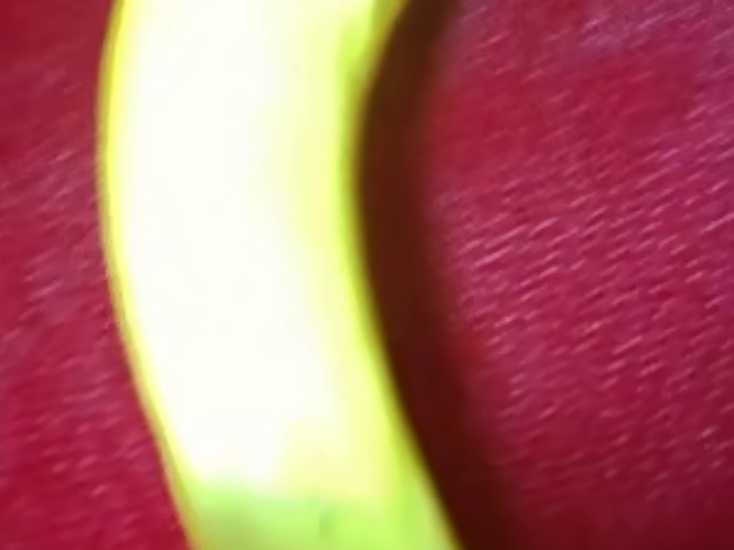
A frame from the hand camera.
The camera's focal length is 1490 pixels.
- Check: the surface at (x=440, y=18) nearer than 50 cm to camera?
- Yes
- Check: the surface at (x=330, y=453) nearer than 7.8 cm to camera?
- No
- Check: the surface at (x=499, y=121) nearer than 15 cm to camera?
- No
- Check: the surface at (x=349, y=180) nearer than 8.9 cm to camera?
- No
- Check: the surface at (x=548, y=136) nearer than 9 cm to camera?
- No
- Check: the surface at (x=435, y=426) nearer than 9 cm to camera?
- No
